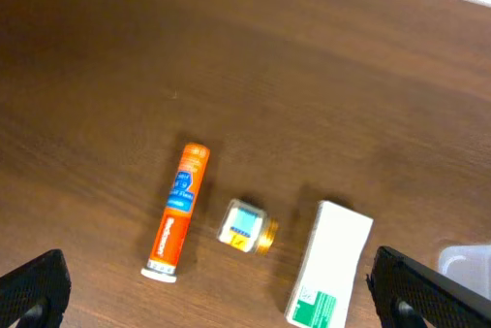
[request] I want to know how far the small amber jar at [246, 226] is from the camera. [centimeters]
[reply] 30 cm or so.
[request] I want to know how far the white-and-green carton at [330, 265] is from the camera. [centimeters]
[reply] 30 cm or so.
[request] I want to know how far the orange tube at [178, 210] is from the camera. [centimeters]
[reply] 32 cm or so.
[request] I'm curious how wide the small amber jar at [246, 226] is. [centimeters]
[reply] The small amber jar at [246, 226]: about 5 cm.
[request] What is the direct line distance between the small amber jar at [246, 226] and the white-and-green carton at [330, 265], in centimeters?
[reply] Roughly 9 cm in a straight line.
